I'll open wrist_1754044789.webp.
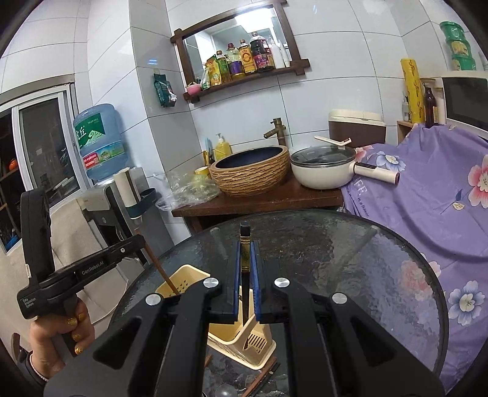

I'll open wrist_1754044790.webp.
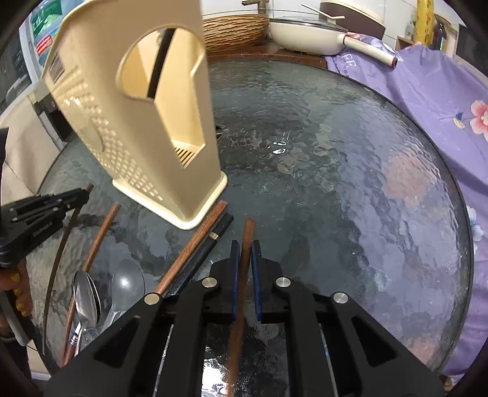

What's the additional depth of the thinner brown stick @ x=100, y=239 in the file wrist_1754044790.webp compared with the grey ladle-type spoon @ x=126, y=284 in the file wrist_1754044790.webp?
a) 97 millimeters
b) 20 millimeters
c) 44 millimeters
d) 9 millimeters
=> b) 20 millimeters
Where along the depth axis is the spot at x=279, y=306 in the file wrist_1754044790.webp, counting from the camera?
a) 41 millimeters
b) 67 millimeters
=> b) 67 millimeters
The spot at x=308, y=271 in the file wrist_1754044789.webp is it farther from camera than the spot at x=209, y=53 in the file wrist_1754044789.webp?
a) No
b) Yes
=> a) No
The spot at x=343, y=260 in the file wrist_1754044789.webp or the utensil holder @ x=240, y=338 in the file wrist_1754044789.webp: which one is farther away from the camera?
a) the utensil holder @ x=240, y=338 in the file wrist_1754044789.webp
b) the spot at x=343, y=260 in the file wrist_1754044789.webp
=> b) the spot at x=343, y=260 in the file wrist_1754044789.webp
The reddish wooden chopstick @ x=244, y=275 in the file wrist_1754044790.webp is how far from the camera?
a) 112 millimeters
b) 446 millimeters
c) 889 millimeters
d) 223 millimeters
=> a) 112 millimeters
